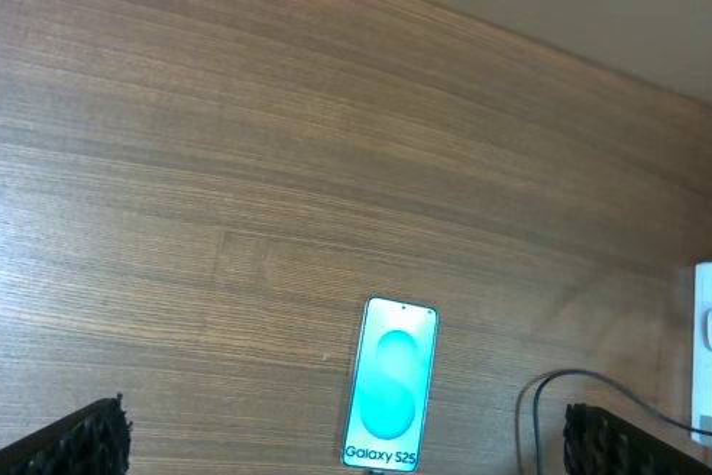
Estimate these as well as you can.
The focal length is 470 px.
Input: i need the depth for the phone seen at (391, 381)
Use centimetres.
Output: 41.5 cm from the camera.
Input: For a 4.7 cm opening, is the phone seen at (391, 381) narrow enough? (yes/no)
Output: No.
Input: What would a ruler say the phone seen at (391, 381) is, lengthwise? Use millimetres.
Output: It's about 146 mm long.
